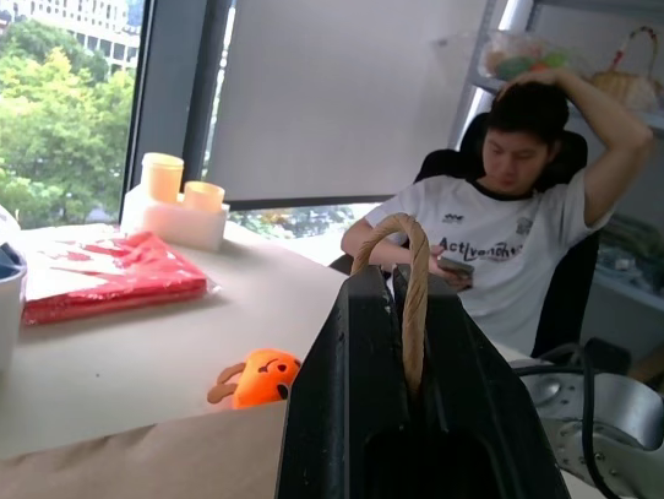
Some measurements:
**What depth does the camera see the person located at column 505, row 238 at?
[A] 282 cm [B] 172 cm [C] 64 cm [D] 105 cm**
D

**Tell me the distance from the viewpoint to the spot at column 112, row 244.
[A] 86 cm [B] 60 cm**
B

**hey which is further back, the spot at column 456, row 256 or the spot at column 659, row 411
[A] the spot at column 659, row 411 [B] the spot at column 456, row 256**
B

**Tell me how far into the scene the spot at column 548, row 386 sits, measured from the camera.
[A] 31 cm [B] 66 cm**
A

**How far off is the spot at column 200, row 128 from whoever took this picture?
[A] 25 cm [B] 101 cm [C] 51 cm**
B

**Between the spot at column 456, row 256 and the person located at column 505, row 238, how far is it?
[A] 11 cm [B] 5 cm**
A

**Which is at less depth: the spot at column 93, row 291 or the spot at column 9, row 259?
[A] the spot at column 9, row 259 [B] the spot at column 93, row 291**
A

